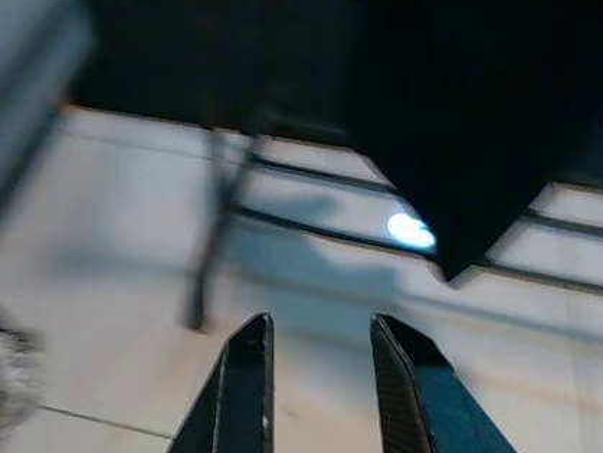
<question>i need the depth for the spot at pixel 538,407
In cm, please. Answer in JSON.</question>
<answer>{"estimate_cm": 84.2}</answer>
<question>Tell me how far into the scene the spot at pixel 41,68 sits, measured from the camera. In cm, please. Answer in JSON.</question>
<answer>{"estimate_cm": 92.3}</answer>
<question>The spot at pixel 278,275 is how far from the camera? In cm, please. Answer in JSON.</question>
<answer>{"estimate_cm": 95.7}</answer>
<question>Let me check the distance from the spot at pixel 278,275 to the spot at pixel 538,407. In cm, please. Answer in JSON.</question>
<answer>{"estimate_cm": 43.9}</answer>
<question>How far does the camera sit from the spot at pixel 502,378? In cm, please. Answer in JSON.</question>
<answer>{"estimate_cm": 86.6}</answer>
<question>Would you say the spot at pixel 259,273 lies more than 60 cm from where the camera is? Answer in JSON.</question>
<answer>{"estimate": true}</answer>
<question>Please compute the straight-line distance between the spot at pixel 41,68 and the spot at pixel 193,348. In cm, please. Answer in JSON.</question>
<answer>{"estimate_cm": 51.1}</answer>
